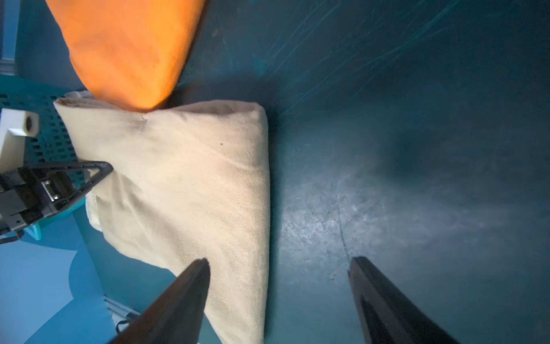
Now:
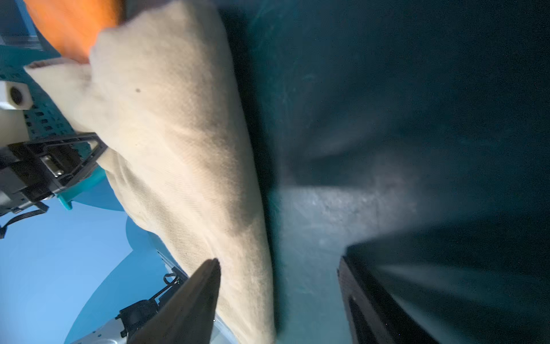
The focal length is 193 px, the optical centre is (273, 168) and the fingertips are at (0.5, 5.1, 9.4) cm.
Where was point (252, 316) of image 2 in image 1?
[253, 307]
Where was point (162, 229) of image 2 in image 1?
[168, 246]
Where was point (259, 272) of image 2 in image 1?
[263, 266]
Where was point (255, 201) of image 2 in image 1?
[269, 212]
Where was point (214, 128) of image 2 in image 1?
[259, 166]
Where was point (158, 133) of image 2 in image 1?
[211, 166]
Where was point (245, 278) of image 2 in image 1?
[253, 270]
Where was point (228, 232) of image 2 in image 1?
[250, 231]
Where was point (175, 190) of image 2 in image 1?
[201, 208]
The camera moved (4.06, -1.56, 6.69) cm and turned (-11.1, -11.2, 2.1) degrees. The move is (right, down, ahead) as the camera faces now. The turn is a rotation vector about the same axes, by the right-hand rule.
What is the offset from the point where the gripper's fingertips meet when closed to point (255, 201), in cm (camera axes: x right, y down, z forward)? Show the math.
In image 1: (269, 212)
Lens distortion: small
Corrected for the turn = (269, 212) rotated by (11.1, 11.2, -2.1) degrees = (308, 174)
Parallax in x = 308 - 255 = 53 px
Pixels from centre = 308 - 273 = 35 px
Depth = (focal length * move right - pixels from centre * move ahead) / parallax = (193 * 4.06 - 35 * 6.69) / 53 = (783.58 - 234.15) / 53 = 549.43 / 53 = 10.4 cm
Right of the camera = (x - centre x) * depth / focal length = (255 - 273) * 10.4 / 193 = -1.0 cm
Down from the camera = (y - centre y) * depth / focal length = (201 - 168) * 10.4 / 193 = 1.8 cm
From the fingertips = (right, down, depth) - fingertips = (-1.0, 1.8, 10.4) - (0.5, 5.1, 9.4) = (-1.5, -3.3, 1.0) cm
Would closing now pinch that exact spot? no
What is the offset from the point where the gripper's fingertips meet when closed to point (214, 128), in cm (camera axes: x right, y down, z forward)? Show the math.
In image 1: (259, 166)
Lens distortion: small
Corrected for the turn = (259, 166) rotated by (11.1, 11.2, -2.1) degrees = (296, 128)
Parallax in x = 296 - 214 = 82 px
Pixels from centre = 296 - 273 = 23 px
Depth = (focal length * move right - pixels from centre * move ahead) / parallax = (193 * 4.06 - 23 * 6.69) / 82 = (783.58 - 153.87) / 82 = 629.71 / 82 = 7.7 cm
Right of the camera = (x - centre x) * depth / focal length = (214 - 273) * 7.7 / 193 = -2.4 cm
Down from the camera = (y - centre y) * depth / focal length = (128 - 168) * 7.7 / 193 = -1.6 cm
From the fingertips = (right, down, depth) - fingertips = (-2.4, -1.6, 7.7) - (0.5, 5.1, 9.4) = (-2.9, -6.7, -1.7) cm
Would closing now pinch that exact spot? no
